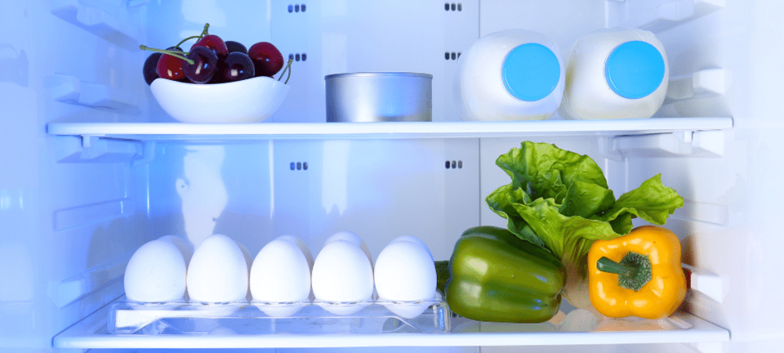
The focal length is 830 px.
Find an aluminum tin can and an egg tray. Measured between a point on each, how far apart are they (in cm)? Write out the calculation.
Aluminum tin can: at (379, 97), depth: about 64.3 cm
Egg tray: at (278, 318), depth: about 63.2 cm
Gap across the image: about 18.5 cm
Depth gap = 64.3 - 63.2 = 1.1 cm
Straight-line distance = sqrt(gap across the image^2 + depth gap^2) = sqrt(18.5^2 + 1.1^2) = 18.5 cm
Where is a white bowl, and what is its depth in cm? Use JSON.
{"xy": [220, 100], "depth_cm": 62.6}
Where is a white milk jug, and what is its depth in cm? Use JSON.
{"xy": [510, 78], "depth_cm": 62.6}
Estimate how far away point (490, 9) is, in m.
0.799
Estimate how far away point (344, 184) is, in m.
0.793
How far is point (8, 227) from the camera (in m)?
0.573
